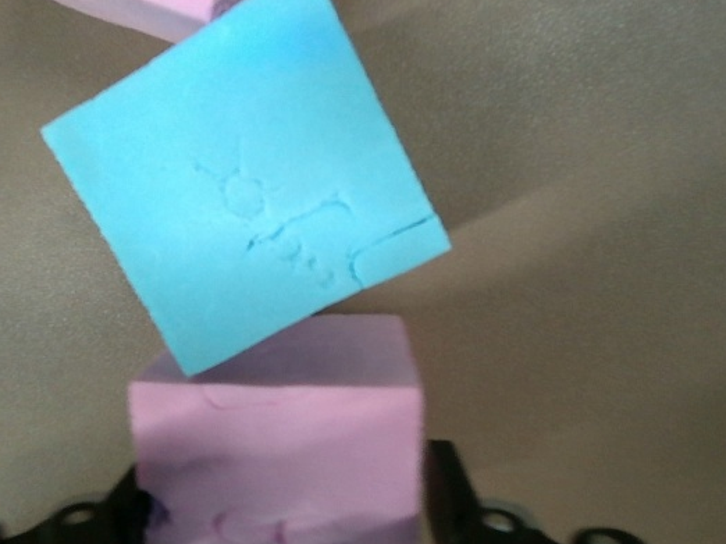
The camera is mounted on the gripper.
Determine whether the light blue block at (241, 173) must move left or right to become horizontally centred in the image.

right

Is the width of the light blue block at (241, 173) under 12 cm? Yes or no?

yes

In the camera's frame, what displacement brings the light blue block at (241, 173) to where the pale pink block at (278, 458) is? Give left/right, up/down and forward/back. (in centimetres)

0.6 cm to the right, then 5.9 cm down, then 0.9 cm forward

